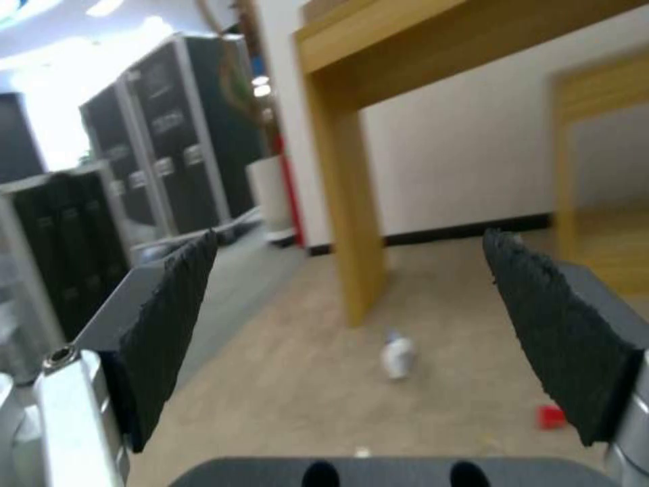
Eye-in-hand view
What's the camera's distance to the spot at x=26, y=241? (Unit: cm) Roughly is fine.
138 centimetres.
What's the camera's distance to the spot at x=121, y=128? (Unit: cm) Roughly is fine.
285 centimetres.
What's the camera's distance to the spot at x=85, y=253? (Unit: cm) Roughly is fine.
158 centimetres.
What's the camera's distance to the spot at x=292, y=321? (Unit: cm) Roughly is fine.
137 centimetres.
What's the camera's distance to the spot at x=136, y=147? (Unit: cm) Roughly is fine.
282 centimetres.
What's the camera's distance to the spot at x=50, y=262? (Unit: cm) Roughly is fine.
146 centimetres.
